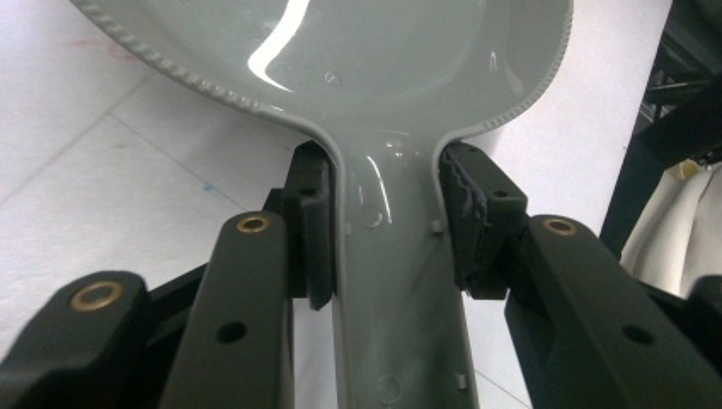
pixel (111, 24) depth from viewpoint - 82 mm
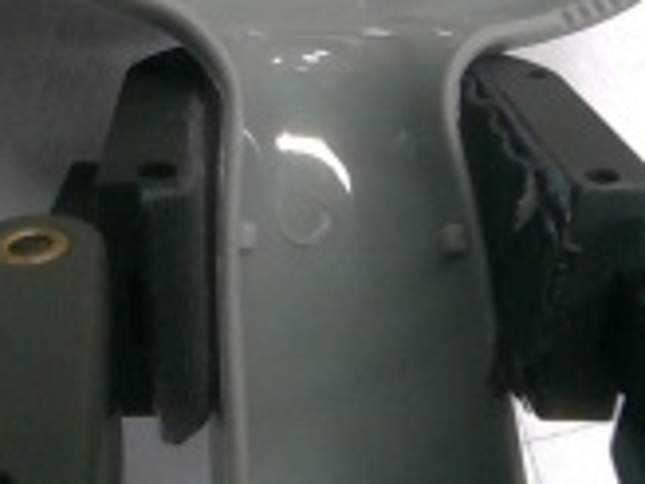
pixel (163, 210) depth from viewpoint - 79 mm
